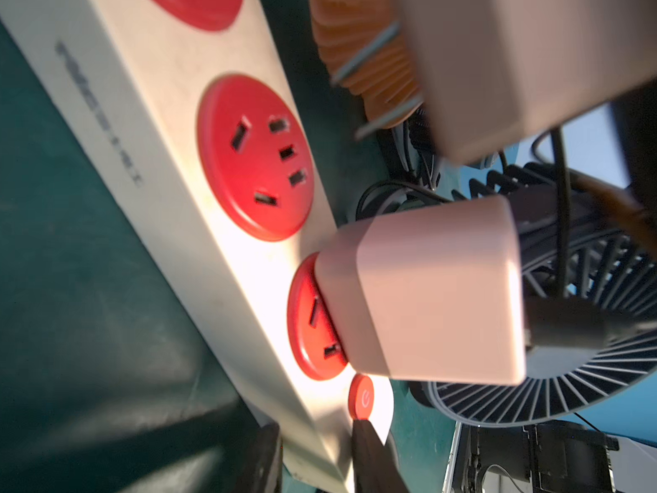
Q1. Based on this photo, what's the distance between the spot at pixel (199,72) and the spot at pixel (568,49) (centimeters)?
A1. 6.3 centimeters.

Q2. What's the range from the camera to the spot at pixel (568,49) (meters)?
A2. 0.044 meters.

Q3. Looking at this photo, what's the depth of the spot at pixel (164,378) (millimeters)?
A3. 70 millimeters.

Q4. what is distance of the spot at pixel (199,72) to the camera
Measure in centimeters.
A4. 5.6 centimeters.

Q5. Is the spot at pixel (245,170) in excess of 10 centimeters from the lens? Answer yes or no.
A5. No.

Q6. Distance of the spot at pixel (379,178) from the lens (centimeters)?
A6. 19.4 centimeters.

